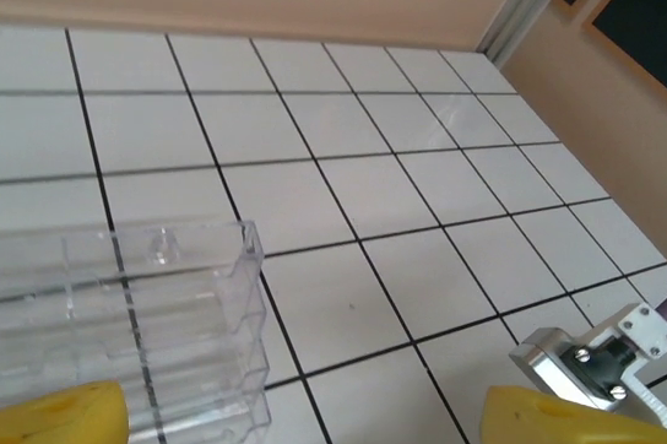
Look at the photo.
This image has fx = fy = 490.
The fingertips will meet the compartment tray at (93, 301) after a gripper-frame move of 13.8 cm left, 11.2 cm down and 19.7 cm forward.
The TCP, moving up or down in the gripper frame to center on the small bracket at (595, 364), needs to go 6.9 cm down.
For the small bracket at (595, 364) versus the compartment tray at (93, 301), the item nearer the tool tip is the small bracket.
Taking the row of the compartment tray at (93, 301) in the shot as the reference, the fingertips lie below it.
